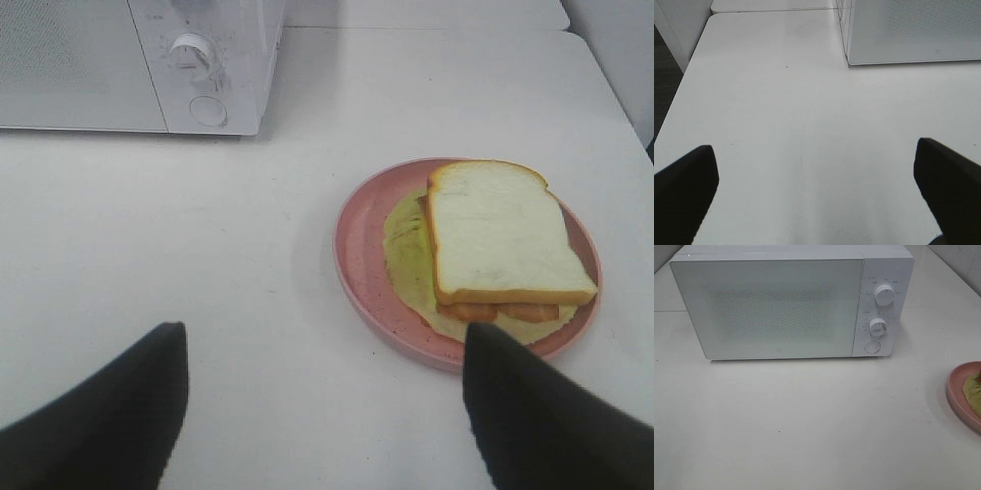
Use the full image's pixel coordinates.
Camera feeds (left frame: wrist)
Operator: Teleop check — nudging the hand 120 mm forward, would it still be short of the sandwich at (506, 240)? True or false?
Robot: true
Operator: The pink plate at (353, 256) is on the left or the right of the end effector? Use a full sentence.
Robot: Measured against the claw, the pink plate at (353, 256) lies right.
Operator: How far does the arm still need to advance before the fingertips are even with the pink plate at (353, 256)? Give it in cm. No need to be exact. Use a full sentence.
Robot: The forward distance from the fingertips along the approach axis to the pink plate at (353, 256) is 30 cm.
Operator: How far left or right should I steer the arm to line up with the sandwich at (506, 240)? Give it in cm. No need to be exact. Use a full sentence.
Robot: For the fingers to line up with the sandwich at (506, 240), the hand should shift 14 cm to the right.
